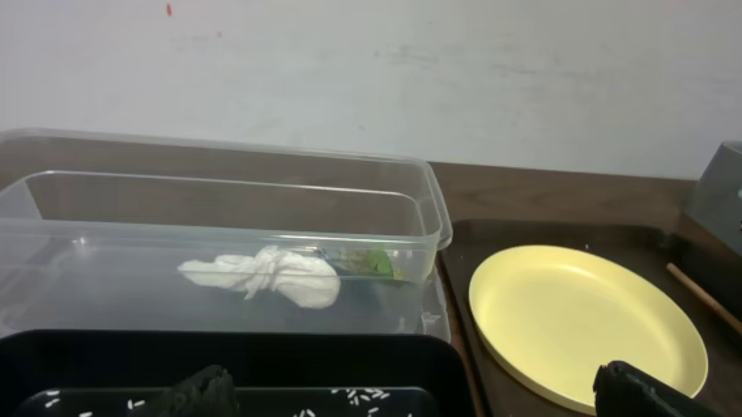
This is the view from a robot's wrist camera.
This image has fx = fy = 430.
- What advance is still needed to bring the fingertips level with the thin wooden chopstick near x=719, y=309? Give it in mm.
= 258
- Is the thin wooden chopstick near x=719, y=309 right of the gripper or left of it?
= right
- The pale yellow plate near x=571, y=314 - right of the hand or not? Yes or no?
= yes
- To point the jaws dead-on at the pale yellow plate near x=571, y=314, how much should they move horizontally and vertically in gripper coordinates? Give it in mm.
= 137 right; 150 down
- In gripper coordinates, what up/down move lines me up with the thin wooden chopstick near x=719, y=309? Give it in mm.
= 166 down
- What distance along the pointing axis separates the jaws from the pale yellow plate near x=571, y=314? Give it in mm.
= 229
